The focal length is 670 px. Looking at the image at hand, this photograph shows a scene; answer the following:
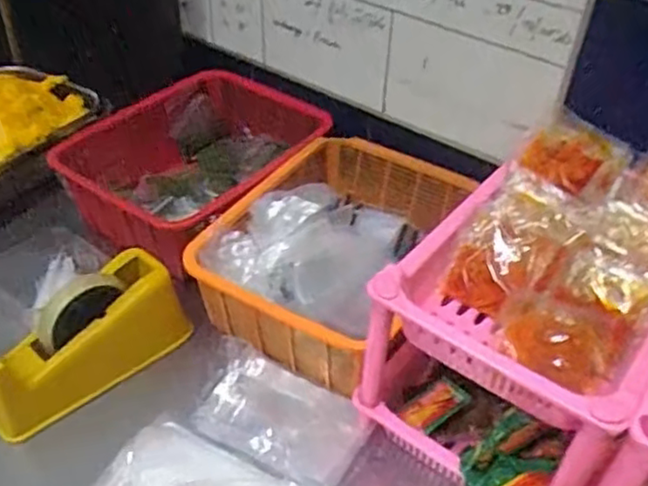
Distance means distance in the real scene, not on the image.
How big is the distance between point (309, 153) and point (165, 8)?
0.273 meters

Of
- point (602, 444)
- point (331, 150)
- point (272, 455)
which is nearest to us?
point (602, 444)

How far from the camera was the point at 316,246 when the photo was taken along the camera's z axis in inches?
28.02

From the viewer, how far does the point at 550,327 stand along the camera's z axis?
53.1 cm

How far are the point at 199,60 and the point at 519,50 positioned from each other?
522 millimetres

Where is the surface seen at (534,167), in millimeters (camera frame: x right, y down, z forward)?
(191, -69, 611)

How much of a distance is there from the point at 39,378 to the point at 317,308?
0.275 m

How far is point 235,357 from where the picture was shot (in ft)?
2.163

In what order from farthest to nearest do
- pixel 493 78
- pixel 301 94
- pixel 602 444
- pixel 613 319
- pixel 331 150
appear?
1. pixel 301 94
2. pixel 331 150
3. pixel 493 78
4. pixel 613 319
5. pixel 602 444

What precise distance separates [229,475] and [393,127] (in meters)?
0.458

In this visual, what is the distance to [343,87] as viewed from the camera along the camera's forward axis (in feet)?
2.821

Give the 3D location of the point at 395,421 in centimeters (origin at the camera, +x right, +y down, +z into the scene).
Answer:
(6.3, 15.7, 58.2)

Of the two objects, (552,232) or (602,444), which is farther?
(552,232)

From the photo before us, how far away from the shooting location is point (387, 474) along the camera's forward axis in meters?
0.602

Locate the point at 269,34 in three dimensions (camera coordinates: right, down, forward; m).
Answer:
(-0.071, -0.272, 0.877)

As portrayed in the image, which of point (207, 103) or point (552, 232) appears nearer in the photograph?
point (552, 232)

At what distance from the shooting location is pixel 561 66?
0.651 meters

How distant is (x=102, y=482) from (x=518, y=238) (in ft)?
1.338

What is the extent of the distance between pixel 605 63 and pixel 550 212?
16.2cm

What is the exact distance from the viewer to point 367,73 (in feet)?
2.694

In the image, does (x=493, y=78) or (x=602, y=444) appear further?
(x=493, y=78)

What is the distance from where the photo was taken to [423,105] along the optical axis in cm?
78.1

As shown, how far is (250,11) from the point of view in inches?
36.28
